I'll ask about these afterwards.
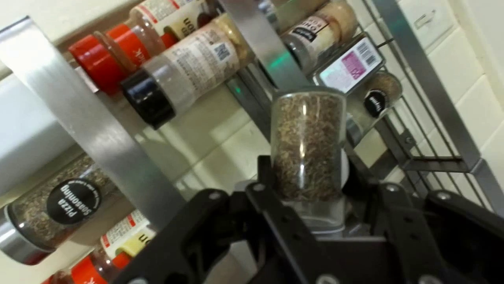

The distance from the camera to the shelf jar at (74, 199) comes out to 192mm.
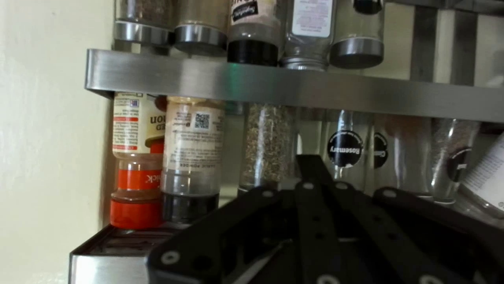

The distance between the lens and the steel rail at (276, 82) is 192mm.
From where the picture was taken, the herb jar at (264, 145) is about 204mm away.
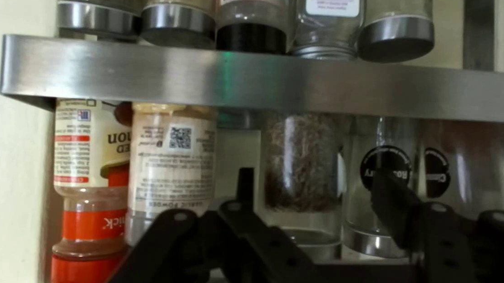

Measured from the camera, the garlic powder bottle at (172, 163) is 157mm away.
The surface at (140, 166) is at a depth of 158mm.
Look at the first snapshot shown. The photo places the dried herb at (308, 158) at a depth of 149mm.
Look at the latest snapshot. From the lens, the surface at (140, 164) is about 158mm away.
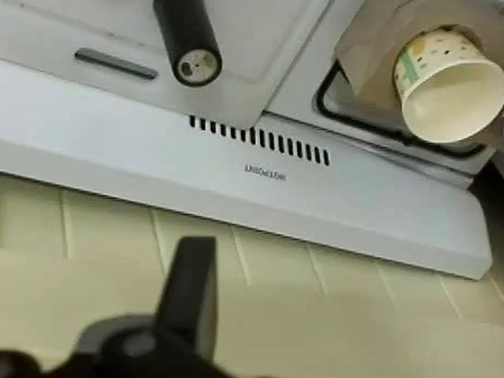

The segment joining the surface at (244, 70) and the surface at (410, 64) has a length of 153mm.
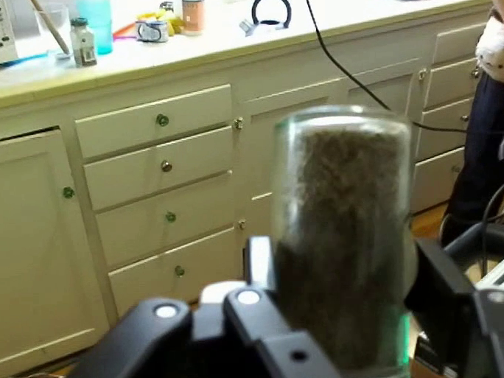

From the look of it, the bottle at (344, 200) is 155mm from the camera.
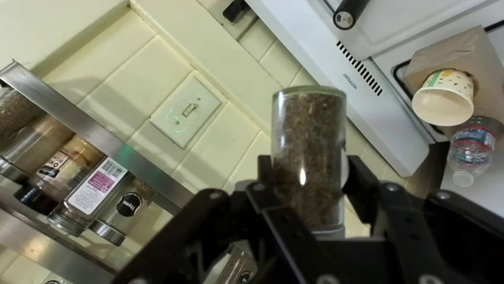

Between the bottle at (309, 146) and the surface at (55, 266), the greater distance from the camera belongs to the surface at (55, 266).
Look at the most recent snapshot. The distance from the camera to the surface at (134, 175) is 354mm.
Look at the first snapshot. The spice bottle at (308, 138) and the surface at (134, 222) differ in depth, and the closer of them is the spice bottle at (308, 138).
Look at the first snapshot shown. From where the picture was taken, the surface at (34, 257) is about 187mm away.
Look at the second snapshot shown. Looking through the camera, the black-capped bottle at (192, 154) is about 202mm away.
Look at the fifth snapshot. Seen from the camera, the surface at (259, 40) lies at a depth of 1550mm.
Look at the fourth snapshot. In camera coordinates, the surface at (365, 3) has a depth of 716mm.
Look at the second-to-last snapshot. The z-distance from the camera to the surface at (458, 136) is 2165mm.
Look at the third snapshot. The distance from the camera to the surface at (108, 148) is 172mm.
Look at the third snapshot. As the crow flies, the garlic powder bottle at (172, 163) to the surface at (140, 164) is 15mm.
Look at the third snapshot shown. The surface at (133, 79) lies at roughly 142mm from the camera.
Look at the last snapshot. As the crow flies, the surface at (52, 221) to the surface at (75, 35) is 259mm.
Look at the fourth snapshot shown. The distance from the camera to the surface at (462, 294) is 864mm.
